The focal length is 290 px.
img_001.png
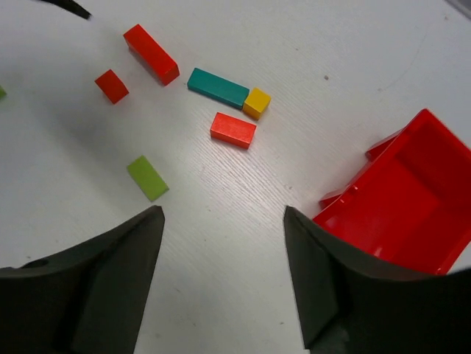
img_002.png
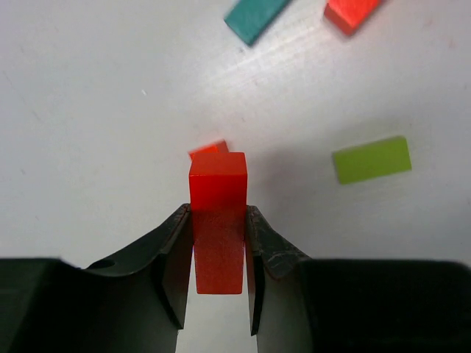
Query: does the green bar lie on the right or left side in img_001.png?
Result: left
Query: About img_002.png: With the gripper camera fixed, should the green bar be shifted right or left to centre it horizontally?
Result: left
